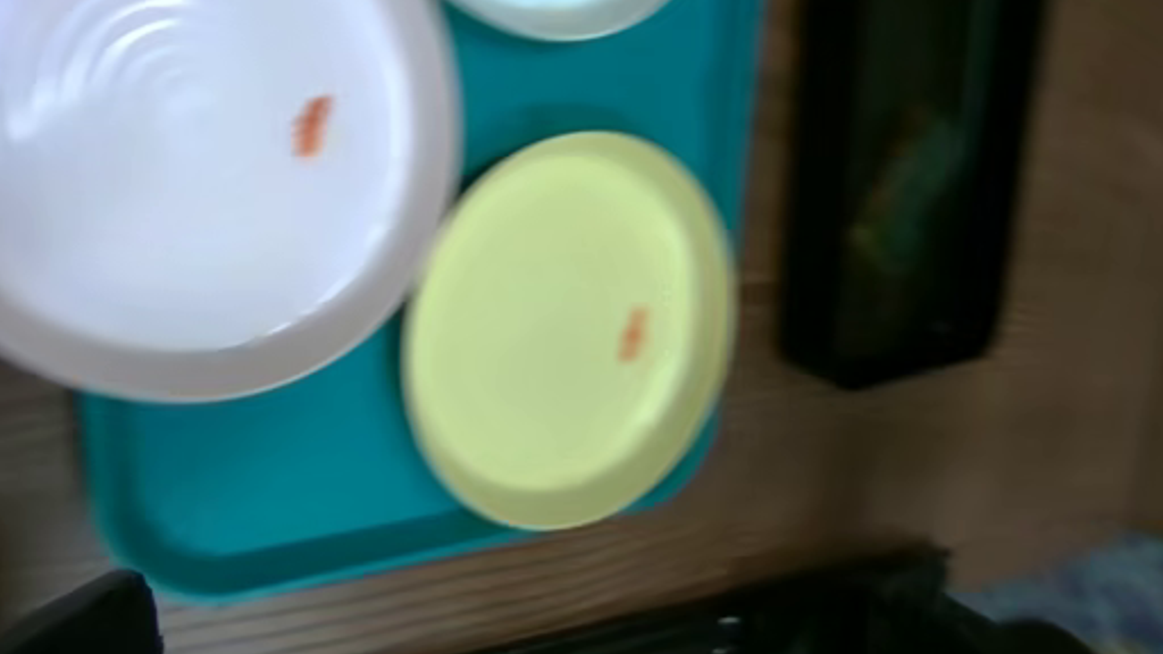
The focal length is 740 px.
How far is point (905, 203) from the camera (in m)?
0.482
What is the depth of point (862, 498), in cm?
53.4
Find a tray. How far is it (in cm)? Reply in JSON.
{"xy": [269, 493], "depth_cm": 29.8}
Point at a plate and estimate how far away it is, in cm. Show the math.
Location: (571, 312)
Endpoints: (490, 515), (655, 149)
Span in pixels = √((655 - 490)² + (515 - 149)²) = 401 px
Real span ≈ 18.8 cm
Depth = focal length × real span / span in pixels = 740 × 18.8 / 401 = 34.7 cm
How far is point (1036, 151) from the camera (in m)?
0.566
